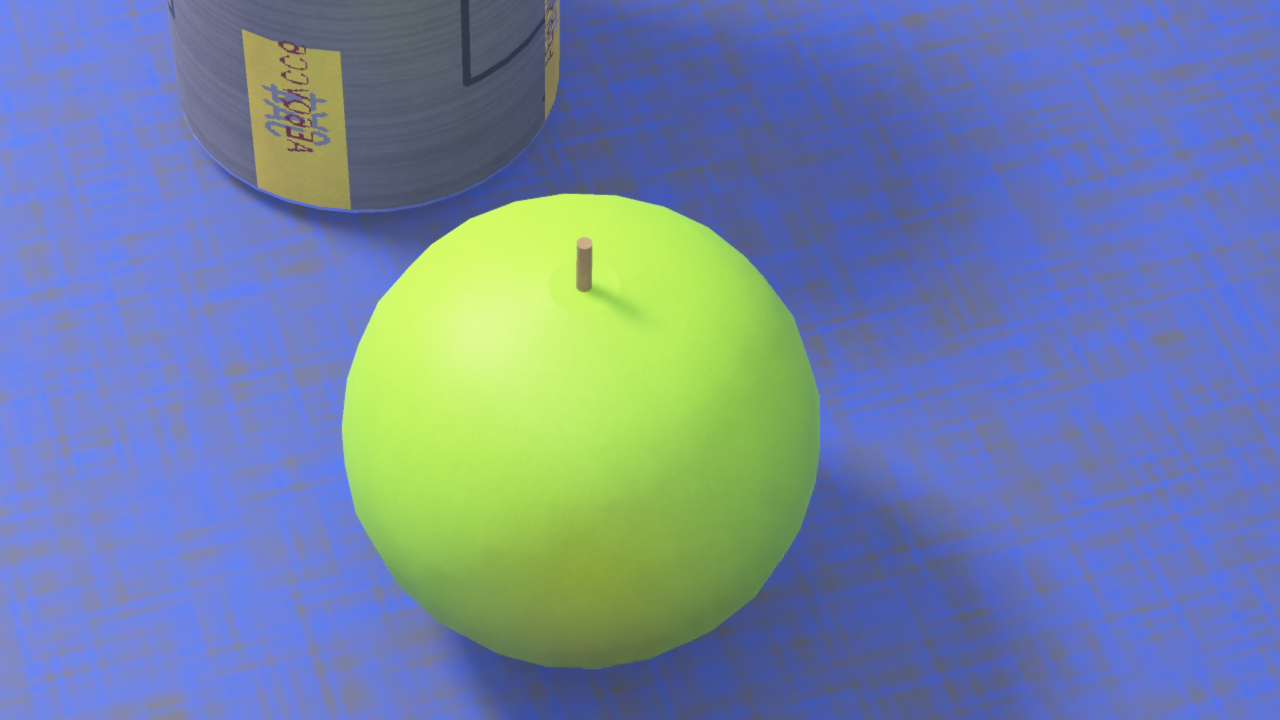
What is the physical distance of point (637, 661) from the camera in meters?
0.53

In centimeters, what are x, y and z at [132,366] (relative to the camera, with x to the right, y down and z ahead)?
(-9.2, 0.1, 58.2)

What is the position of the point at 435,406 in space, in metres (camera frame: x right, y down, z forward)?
(-0.032, 0.007, 0.498)

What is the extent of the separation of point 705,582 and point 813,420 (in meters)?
0.03

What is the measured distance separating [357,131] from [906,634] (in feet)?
0.45

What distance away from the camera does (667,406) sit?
0.49 metres

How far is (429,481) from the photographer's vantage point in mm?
499

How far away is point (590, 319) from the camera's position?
1.632 feet

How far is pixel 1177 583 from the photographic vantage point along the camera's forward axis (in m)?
0.56

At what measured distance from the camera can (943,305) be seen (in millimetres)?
596

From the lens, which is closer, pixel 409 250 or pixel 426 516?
pixel 426 516

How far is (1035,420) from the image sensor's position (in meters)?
0.58

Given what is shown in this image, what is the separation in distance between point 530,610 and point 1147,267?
16.1cm

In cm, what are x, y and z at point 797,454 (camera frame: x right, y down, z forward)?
(2.5, 1.5, 51.1)

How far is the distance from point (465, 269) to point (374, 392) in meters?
0.02

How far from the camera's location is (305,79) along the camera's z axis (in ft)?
1.89

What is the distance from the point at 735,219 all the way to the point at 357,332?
0.08 metres

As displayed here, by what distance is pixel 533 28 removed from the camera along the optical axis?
1.942ft

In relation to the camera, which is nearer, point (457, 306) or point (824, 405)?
point (457, 306)

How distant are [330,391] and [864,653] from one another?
0.11m
